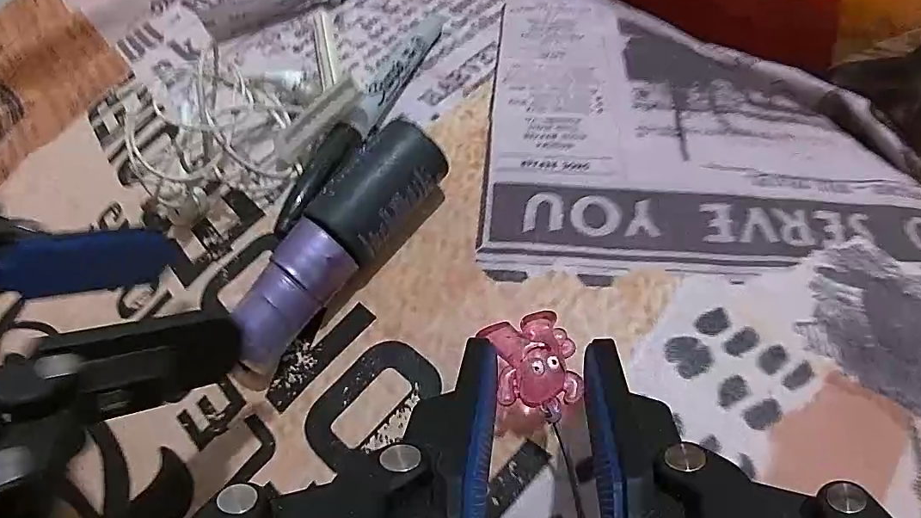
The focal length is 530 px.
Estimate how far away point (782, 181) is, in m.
0.179
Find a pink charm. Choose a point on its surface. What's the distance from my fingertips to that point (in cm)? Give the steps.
Where the fingertips would meet: pixel (535, 373), depth ≈ 12.9 cm
Pink charm: pixel (536, 372), depth ≈ 13.6 cm
Forward = object depth − fingertip depth = 13.6 − 12.9 = 0.7 cm
Right of the fingertips ≈ 0.0 cm
Down from the fingertips ≈ 0.1 cm
Straight-line distance = √(forward² + right² + down²) = √(0.7² + 0.0² + 0.1²) = 0.7 cm
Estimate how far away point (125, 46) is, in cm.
28.6
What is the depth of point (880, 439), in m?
0.121
